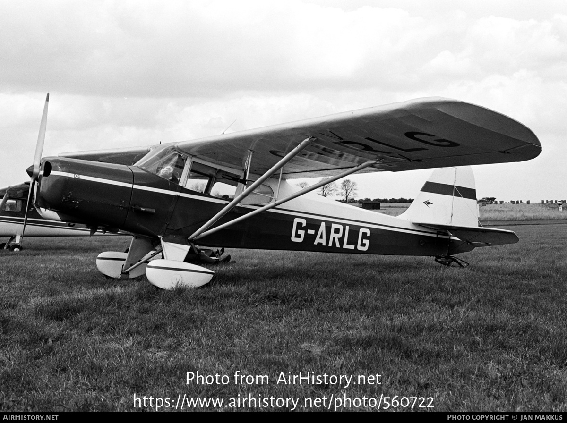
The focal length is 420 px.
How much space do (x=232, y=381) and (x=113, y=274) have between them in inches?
167

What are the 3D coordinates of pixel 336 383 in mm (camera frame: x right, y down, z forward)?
(317, 1036, 2514)

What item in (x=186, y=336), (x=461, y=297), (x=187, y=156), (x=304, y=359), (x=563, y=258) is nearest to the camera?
(x=304, y=359)

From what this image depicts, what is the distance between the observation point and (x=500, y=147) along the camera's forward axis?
468cm

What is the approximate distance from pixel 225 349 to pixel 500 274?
210 inches

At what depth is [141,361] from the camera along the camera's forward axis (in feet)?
9.25

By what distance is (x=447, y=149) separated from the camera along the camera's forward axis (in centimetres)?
505

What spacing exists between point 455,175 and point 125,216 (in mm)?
6090

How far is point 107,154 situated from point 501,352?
25.2ft

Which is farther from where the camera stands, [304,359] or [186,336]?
[186,336]

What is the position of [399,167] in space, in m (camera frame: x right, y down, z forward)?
(1.72, -0.66, 6.23)

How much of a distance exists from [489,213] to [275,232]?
33.1 m

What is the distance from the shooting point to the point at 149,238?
603 cm

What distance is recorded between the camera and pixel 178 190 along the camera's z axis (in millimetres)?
5945

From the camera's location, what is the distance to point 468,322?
375 centimetres

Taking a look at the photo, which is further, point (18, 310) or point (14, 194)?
point (14, 194)

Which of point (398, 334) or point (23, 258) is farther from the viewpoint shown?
point (23, 258)

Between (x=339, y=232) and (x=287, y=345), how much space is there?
4096 millimetres

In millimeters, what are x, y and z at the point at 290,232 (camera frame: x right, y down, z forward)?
(119, 349, 6793)

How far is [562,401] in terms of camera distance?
2.30 metres

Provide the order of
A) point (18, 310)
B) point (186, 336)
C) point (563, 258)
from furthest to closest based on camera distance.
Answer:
point (563, 258)
point (18, 310)
point (186, 336)

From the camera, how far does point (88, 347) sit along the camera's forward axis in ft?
10.0

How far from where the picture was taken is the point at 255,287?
5.16m
